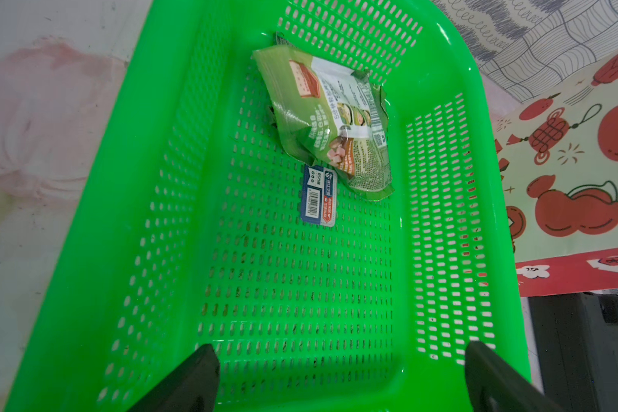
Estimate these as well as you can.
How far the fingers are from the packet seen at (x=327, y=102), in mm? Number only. 162
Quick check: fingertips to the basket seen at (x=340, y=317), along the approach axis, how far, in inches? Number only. 3.9
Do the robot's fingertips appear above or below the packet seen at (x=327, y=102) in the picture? below
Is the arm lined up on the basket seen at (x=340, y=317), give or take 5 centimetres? no
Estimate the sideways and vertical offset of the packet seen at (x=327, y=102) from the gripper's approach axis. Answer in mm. left 11, up 70
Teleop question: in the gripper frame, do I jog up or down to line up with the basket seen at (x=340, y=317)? down
